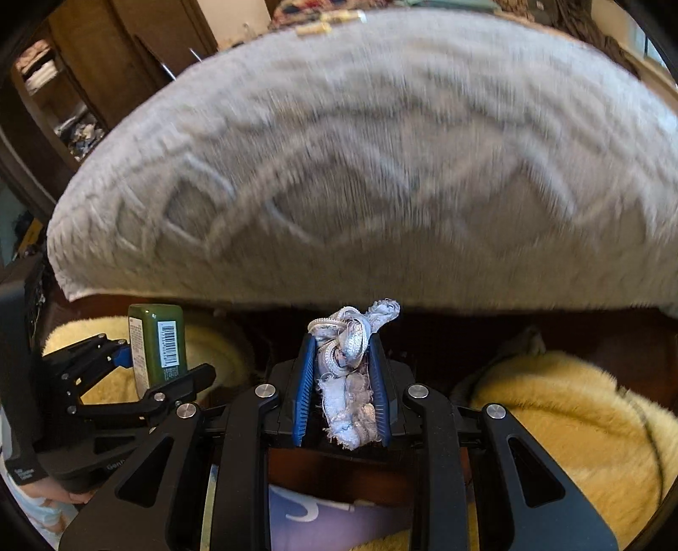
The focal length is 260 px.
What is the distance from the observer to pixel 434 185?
111mm

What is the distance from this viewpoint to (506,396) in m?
0.246

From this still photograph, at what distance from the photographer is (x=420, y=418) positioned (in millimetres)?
67

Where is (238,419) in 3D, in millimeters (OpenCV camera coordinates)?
(-28, 39, 62)

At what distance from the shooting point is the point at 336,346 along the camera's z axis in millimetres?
112

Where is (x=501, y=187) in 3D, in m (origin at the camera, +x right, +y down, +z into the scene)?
(0.078, -0.044, 0.101)

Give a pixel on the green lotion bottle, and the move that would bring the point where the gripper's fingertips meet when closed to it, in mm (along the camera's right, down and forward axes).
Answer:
(156, 339), offset (-114, 1, 1)

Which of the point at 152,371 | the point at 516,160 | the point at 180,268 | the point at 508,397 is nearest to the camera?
the point at 516,160

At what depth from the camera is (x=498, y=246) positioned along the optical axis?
12.9cm

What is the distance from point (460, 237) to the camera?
0.131 metres

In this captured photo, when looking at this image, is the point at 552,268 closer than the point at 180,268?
Yes

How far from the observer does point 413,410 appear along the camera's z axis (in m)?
0.071

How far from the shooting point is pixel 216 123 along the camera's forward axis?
12.3 centimetres

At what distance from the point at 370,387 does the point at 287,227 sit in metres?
0.099

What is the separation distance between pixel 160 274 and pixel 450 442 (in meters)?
0.286

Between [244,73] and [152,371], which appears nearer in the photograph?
[152,371]

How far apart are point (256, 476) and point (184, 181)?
16.8 cm

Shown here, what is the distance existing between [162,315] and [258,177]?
10.3 cm
